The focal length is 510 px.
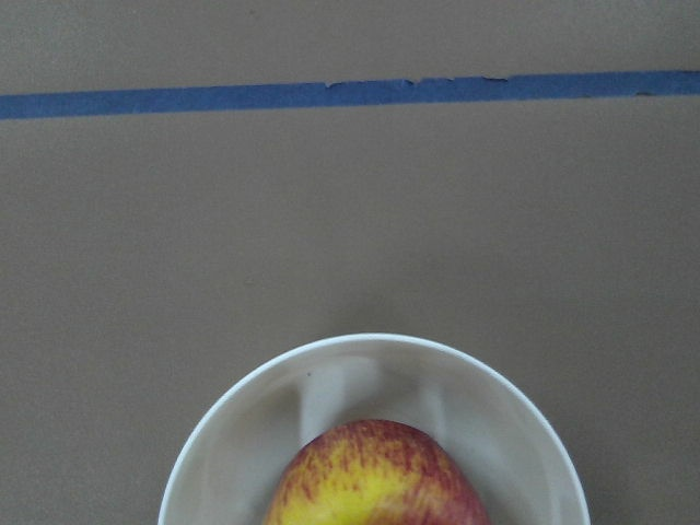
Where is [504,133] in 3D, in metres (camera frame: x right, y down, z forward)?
(0.059, -0.050, 0.194)

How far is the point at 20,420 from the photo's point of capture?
0.193 meters

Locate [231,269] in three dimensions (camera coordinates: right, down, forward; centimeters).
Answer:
(-4.5, 0.2, 19.4)

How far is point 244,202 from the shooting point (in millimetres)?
196

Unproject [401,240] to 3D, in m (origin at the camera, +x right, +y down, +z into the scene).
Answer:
(0.020, -0.009, 0.193)

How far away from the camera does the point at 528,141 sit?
0.636 ft

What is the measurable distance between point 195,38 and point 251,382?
137mm

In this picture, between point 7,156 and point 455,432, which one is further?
point 7,156

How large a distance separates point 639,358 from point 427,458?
0.094 meters

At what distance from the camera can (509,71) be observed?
19.6cm

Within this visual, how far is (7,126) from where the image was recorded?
20.0 cm

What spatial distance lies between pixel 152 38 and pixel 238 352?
0.420ft

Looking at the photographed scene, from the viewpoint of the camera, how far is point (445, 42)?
197mm

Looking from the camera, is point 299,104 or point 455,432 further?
point 299,104

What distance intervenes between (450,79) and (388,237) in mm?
66

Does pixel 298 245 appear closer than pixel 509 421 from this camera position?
No

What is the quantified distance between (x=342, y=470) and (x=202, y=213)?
10.8 cm

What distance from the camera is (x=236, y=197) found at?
19.6cm

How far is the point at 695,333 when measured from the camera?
7.42 inches

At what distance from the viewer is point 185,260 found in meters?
0.195

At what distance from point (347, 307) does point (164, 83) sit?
0.113 meters
